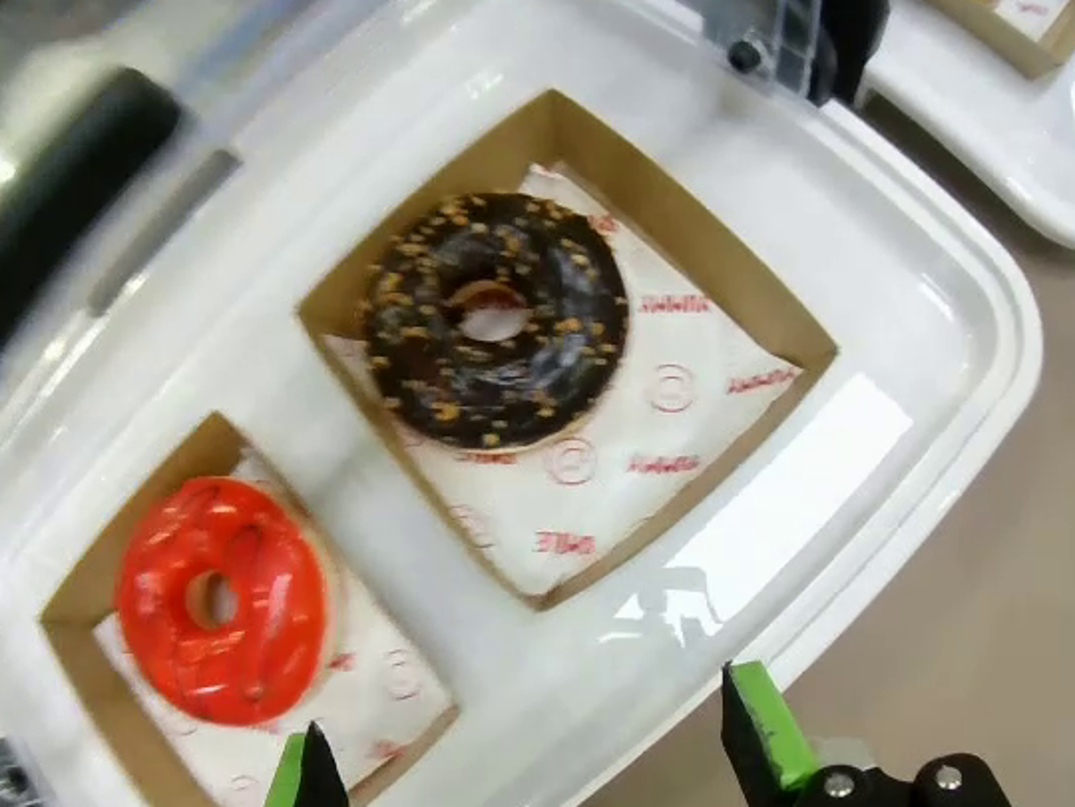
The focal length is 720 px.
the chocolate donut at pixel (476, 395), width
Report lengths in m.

0.088 m wide.

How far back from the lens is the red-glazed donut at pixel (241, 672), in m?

Roughly 0.241 m.

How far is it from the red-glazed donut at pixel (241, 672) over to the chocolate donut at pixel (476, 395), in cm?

12.6 cm or so.

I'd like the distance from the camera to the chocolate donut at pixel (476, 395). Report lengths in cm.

That's 23.5 cm.

